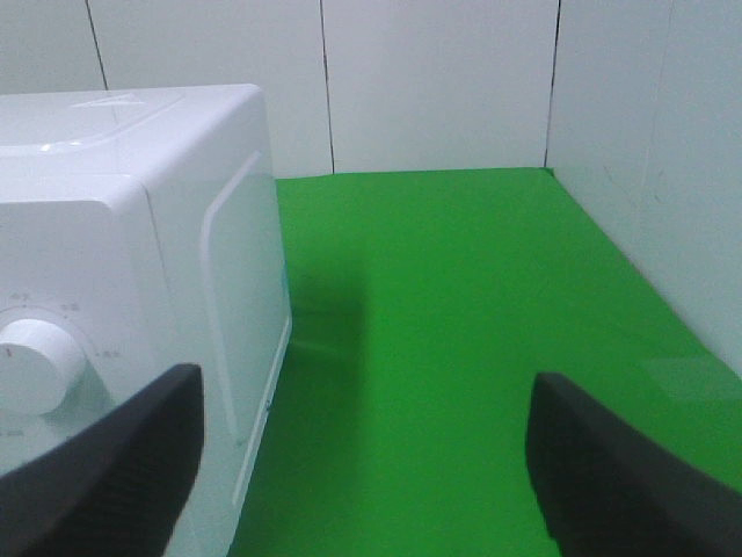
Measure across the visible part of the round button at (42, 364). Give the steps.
Actual size: about 3.8 cm
Endpoints: (42, 320), (42, 413)
Size in pixels = 413 - 320 = 93 px
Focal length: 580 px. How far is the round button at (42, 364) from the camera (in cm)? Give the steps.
Depth = focal length * actual size / size in pixels = 580 * 3.8 / 93 = 23.7 cm
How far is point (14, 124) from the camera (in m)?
0.33
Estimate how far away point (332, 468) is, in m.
0.40
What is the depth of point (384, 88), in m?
0.83
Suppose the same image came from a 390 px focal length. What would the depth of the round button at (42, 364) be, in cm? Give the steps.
Depth = focal length * actual size / size in pixels = 390 * 3.8 / 93 = 15.9 cm
